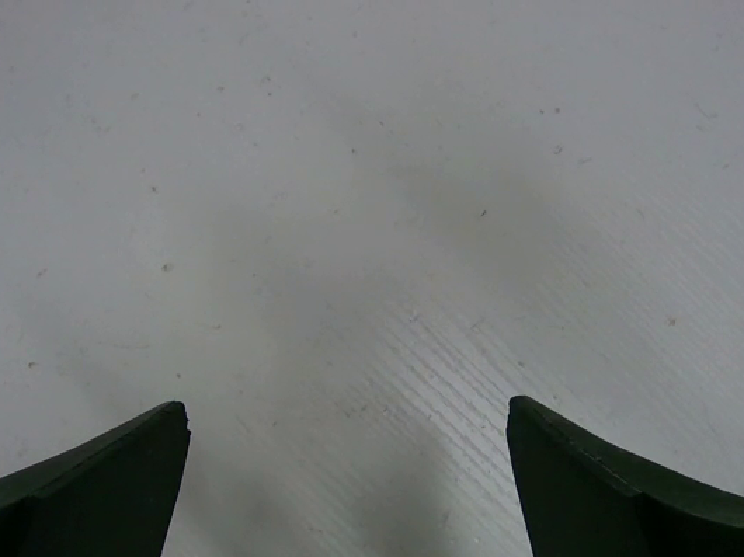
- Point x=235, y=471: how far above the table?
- about 0.000 metres
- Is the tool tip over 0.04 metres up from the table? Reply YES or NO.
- YES
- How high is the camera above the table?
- about 0.212 metres
